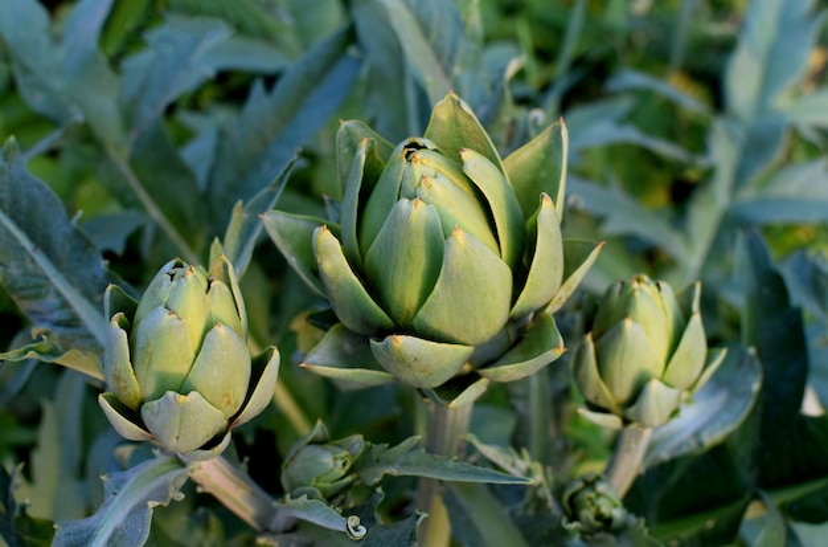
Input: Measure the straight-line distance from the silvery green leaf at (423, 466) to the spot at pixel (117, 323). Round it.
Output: The estimated distance from the spot at pixel (117, 323) to the silvery green leaf at (423, 466) is 5 inches.
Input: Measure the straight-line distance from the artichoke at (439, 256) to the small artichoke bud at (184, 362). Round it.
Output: The estimated distance from the small artichoke bud at (184, 362) to the artichoke at (439, 256) is 4 inches.
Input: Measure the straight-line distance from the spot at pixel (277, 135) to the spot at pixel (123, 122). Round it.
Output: The estimated distance from the spot at pixel (123, 122) to the spot at pixel (277, 135) is 4 inches.
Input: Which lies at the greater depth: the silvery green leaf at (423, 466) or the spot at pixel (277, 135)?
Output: Seen from the camera, of the silvery green leaf at (423, 466) and the spot at pixel (277, 135) the further one is the spot at pixel (277, 135).
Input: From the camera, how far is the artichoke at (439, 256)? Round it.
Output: In this image, the depth of the artichoke at (439, 256) is roughly 20 inches.
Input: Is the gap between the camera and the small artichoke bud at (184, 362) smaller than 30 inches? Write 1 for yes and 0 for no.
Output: 1
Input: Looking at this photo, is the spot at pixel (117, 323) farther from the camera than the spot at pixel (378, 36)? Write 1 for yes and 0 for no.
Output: 0
